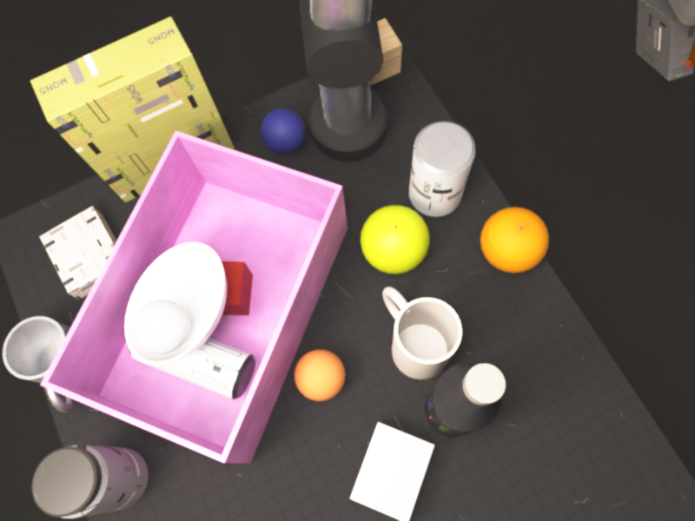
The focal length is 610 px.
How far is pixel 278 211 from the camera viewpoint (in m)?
0.768

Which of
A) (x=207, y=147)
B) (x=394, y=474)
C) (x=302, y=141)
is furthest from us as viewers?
(x=302, y=141)

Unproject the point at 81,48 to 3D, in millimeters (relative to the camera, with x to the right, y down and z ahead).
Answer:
(-800, -638, 1823)

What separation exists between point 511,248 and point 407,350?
0.540 ft

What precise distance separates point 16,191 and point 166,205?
1210 mm

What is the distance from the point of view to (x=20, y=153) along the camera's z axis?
171.6 cm

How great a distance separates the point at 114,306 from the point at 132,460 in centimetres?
16.6

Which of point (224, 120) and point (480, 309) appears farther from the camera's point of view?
point (224, 120)

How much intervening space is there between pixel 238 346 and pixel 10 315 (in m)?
1.125

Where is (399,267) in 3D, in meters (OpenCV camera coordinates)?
(0.059, 0.008, 0.689)

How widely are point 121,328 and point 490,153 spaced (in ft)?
3.954

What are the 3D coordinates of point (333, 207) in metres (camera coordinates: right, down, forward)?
(-0.015, -0.055, 0.640)

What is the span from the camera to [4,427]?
57.96 inches

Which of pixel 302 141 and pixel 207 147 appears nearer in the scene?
pixel 207 147

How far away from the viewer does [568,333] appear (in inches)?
27.73

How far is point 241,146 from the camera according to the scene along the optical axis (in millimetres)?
804

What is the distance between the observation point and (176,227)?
749 mm

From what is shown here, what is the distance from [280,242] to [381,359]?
19.1cm

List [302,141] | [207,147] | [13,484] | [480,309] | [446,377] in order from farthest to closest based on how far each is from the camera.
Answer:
[13,484] → [302,141] → [480,309] → [207,147] → [446,377]

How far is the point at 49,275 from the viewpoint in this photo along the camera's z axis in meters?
0.758

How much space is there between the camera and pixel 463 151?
2.133 ft

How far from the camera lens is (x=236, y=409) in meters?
0.692

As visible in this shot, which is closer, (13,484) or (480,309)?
(480,309)
